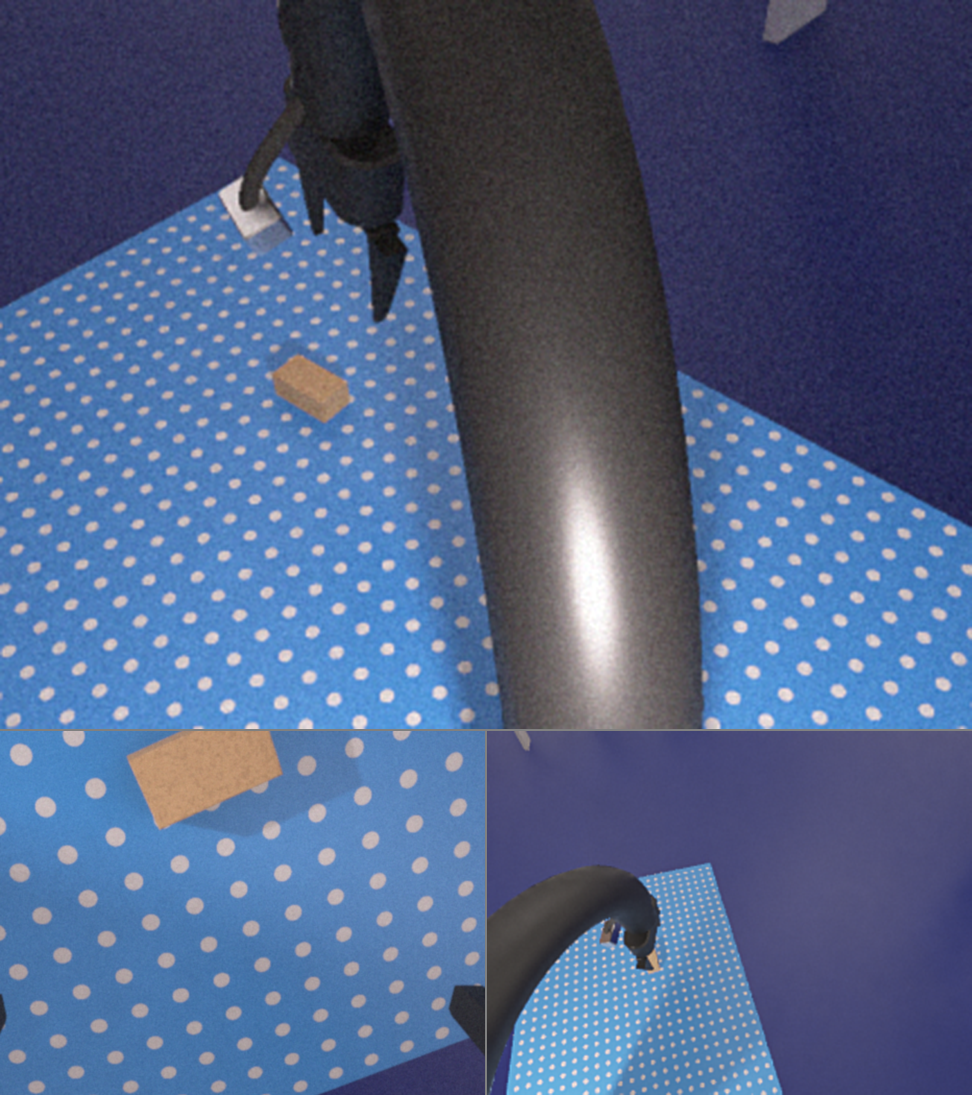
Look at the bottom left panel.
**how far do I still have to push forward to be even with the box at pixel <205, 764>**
Still 110 mm.

